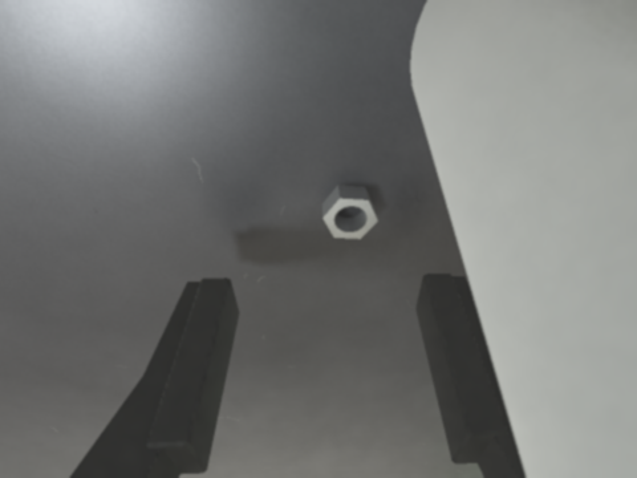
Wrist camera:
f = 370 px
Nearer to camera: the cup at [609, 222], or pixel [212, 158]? cup at [609, 222]
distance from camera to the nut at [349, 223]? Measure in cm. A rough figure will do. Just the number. 10
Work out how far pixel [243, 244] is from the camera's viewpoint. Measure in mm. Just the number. 112
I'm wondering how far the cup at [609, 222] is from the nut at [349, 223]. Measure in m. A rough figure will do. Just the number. 0.09
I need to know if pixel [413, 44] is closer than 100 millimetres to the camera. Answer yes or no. yes
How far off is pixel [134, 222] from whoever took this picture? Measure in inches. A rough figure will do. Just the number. 4
